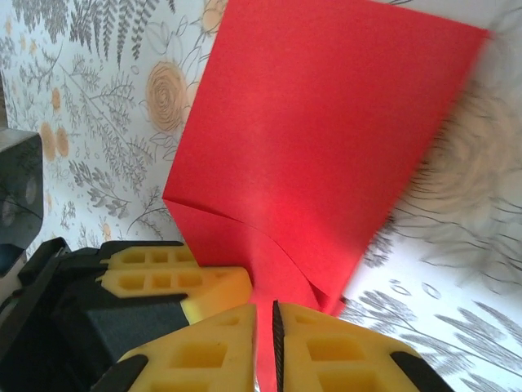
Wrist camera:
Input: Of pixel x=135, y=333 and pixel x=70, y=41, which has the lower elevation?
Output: Pixel x=70, y=41 is lower.
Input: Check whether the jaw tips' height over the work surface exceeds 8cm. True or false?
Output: false
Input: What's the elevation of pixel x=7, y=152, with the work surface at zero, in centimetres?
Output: It's 9cm up.
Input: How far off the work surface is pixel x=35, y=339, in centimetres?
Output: It's 9cm up.
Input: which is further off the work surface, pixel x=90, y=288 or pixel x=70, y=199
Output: Pixel x=90, y=288 is higher.
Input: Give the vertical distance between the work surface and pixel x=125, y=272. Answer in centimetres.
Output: Its height is 5cm.
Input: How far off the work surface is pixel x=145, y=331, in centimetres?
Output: It's 6cm up.
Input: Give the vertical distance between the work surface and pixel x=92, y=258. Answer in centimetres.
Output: Its height is 6cm.
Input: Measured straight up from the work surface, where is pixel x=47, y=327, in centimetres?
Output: Its height is 8cm.
